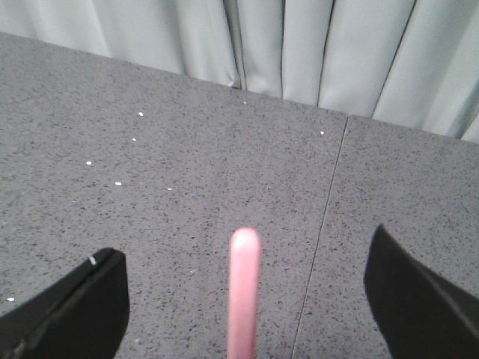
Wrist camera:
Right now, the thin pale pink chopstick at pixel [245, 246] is 26 millimeters from the gripper tips.
